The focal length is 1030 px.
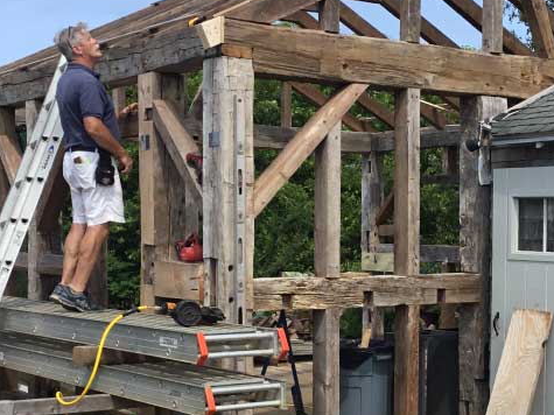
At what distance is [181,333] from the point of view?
567cm

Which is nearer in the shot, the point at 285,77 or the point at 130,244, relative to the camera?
the point at 285,77

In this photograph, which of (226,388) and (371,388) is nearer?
(226,388)

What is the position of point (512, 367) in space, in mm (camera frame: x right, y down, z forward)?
(1891, 1289, 8156)

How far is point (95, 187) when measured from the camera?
684 cm

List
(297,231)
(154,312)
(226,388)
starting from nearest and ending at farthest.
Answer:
(226,388) < (154,312) < (297,231)

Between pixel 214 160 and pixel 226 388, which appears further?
pixel 214 160

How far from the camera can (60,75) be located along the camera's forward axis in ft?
24.2

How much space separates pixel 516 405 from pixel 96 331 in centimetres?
352

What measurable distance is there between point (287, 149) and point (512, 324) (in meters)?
2.44

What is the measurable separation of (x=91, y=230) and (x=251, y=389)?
1849 mm

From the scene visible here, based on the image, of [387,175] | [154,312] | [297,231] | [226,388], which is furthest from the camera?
[297,231]

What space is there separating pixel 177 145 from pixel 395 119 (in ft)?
6.48

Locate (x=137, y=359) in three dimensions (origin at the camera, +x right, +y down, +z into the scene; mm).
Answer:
(-895, 977, 6682)

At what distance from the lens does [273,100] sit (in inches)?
792

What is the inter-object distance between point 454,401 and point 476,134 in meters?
2.31

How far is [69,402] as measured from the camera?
6053 millimetres

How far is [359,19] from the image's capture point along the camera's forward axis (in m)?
11.3

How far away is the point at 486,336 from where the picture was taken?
8.75m

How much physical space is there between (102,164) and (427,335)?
3.41m

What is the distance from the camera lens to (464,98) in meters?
8.74

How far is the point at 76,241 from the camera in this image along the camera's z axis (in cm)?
702

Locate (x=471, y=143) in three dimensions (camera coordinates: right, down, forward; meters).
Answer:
(1.66, -0.54, 8.66)
